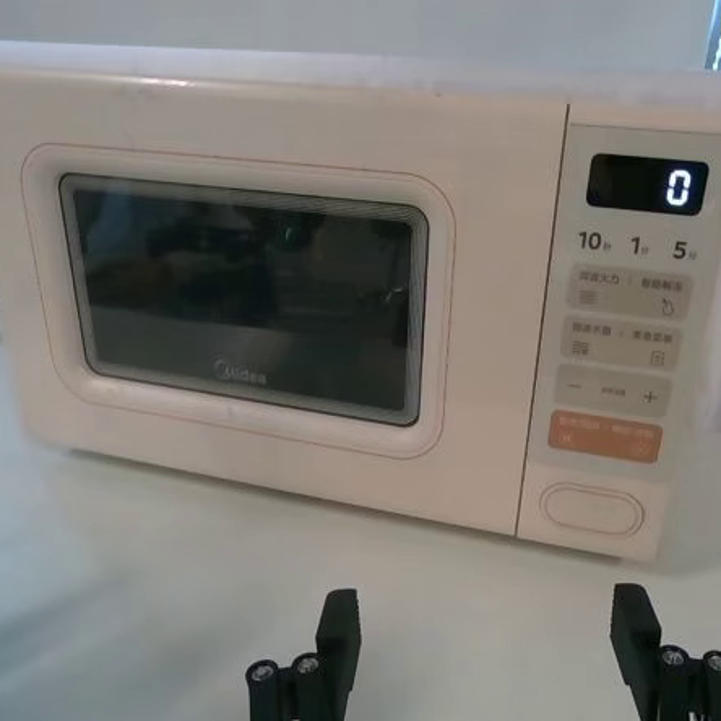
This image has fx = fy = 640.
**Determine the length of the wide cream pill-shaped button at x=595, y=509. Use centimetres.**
5.7 centimeters

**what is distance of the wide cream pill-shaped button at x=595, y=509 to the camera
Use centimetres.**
35.8 centimeters

